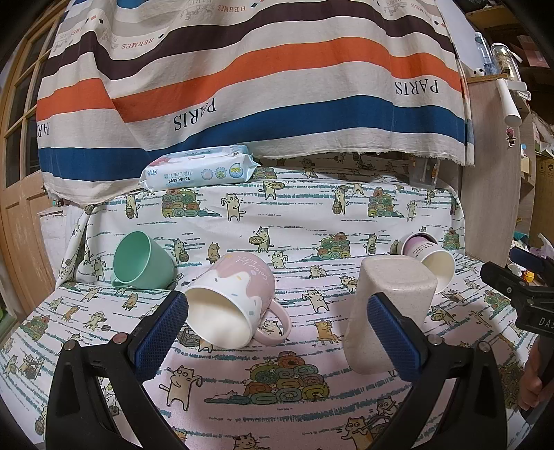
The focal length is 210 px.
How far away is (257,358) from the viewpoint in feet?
0.62

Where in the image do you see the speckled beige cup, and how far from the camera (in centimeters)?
[398, 281], 14.2 centimeters

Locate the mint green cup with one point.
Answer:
(142, 261)

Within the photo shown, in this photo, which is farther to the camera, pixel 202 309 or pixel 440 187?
pixel 440 187

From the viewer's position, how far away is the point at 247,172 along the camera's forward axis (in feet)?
1.16

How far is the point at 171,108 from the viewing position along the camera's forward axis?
346 mm

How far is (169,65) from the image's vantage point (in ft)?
0.92

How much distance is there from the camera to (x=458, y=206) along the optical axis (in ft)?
1.38

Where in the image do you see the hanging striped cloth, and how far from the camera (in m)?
[260,86], 0.346 m

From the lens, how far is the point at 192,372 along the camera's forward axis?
16.3 cm

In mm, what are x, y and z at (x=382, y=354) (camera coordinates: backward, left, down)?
(-147, -94, 109)

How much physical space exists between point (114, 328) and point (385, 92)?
1.971 feet

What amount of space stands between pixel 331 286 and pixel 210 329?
0.19 meters

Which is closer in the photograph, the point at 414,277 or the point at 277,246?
the point at 414,277

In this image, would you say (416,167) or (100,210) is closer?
(100,210)

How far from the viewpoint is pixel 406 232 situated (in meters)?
0.43

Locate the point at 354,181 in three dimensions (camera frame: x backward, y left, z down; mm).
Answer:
(-419, -166, -105)

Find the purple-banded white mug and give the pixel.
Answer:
(429, 263)

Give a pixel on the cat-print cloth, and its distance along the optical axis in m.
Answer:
(294, 408), 0.132 m

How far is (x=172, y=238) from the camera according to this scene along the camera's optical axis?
1.181 ft

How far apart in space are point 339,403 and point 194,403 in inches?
4.94

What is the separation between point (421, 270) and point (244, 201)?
0.29 metres
